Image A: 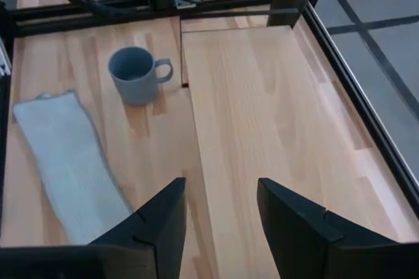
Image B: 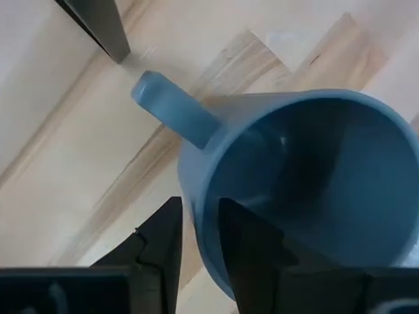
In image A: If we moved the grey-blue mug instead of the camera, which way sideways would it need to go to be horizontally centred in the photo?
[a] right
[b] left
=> a
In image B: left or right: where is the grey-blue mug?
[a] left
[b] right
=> b
